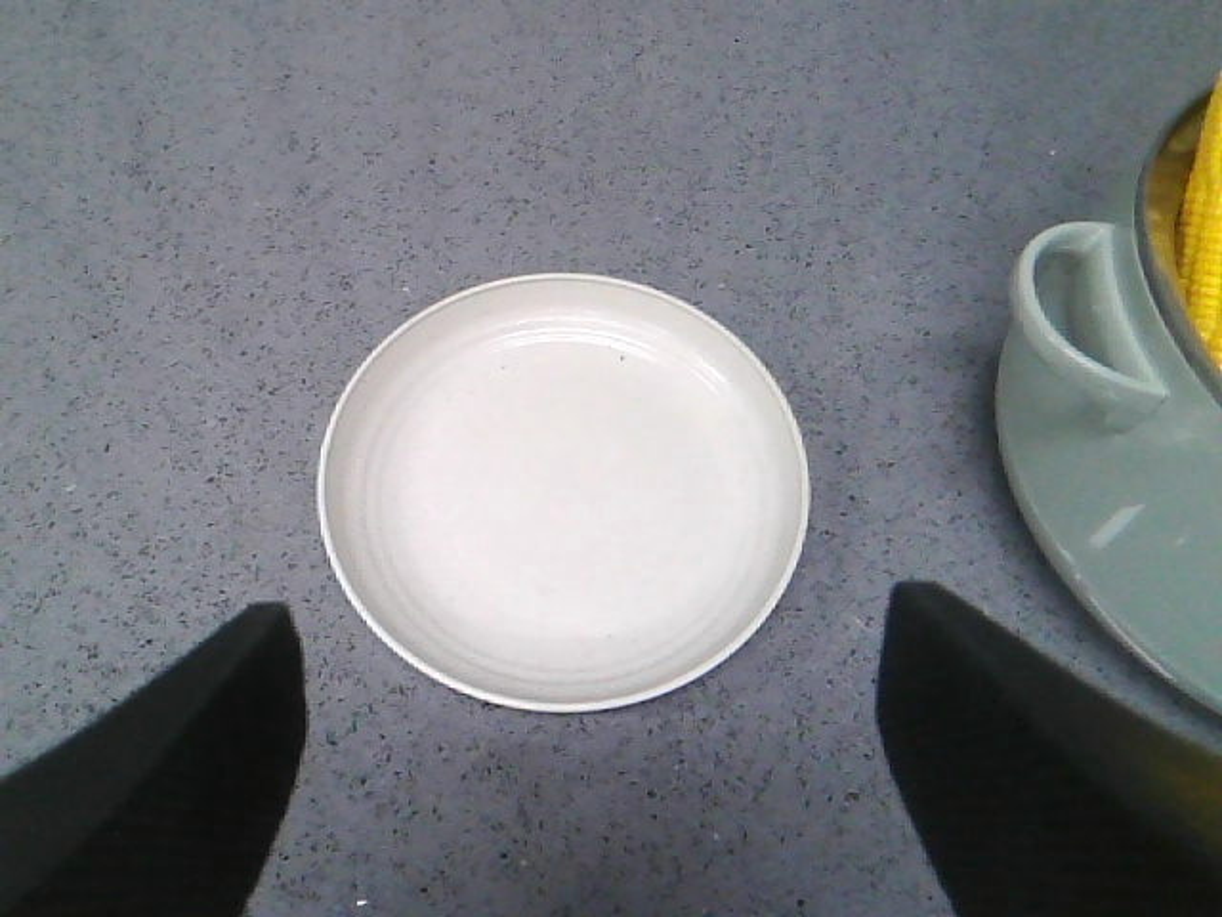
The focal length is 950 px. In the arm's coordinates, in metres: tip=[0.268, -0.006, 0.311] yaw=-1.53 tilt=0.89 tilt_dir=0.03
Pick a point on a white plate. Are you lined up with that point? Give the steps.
White plate: pixel (566, 488)
Where the gripper would land if lowered vertically: (563, 849)
Offset right in the picture ≈ -0.001 m
Offset up in the picture ≈ 0.137 m
Picture right, in the arm's axes = (cos(yaw), sin(yaw)) = (cos(-1.53), sin(-1.53)) = (0.041, -0.999)
Picture up, in the arm's axes = (-sin(yaw), cos(yaw)) = (0.999, 0.041)
Move = offset right · picture right + offset up · picture up = -0.001 · (0.041, -0.999) + 0.137 · (0.999, 0.041) = (0.137, 0.007) m
Goal = tip + move = (0.268, -0.006) + (0.137, 0.007) = (0.405, 0.001) m
Distance to move = √(0.137² + 0.007²) = 0.137 m
Lined up (within 0.02 m)? 0.137 ≥ 0.02, so no
